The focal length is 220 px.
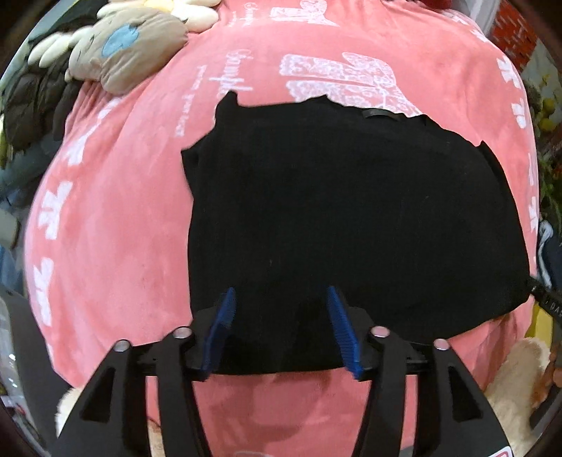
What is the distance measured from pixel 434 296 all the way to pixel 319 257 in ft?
0.376

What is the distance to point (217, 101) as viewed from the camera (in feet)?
0.753

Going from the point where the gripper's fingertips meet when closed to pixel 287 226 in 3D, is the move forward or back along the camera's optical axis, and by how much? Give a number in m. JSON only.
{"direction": "forward", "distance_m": 0.035}

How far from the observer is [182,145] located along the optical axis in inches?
8.26

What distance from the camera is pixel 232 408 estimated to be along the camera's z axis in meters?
0.139

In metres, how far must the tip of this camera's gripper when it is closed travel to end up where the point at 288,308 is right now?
0.027

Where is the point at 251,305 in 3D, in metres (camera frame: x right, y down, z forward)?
(-0.022, 0.050, 0.150)

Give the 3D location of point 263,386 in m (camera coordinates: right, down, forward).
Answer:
(-0.015, 0.119, 0.143)

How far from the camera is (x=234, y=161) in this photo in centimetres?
17.8

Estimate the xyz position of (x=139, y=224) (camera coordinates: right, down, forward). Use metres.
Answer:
(-0.144, -0.011, 0.186)

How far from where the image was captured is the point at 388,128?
202mm

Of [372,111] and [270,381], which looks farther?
[372,111]

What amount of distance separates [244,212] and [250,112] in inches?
4.73

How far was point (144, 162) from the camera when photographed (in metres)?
0.212

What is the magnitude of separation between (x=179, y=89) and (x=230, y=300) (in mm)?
340

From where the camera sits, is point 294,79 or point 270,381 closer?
point 270,381

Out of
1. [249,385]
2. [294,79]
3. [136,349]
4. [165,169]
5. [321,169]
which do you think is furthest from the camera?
[294,79]

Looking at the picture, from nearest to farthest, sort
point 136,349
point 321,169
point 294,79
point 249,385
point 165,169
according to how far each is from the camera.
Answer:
point 136,349 → point 249,385 → point 321,169 → point 165,169 → point 294,79

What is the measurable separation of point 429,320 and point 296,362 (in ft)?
0.393

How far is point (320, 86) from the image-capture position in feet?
0.771

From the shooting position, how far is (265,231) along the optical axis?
165 millimetres

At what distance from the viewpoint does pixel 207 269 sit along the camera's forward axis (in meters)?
0.156

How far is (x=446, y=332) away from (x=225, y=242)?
0.703ft

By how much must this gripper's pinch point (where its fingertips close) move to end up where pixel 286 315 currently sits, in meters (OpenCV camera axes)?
(0.004, 0.022, 0.019)

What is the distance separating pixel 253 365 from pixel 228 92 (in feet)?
0.946

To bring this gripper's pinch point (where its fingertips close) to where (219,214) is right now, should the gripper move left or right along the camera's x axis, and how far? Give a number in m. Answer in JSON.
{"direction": "left", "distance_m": 0.049}

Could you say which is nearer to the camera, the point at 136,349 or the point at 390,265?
the point at 136,349
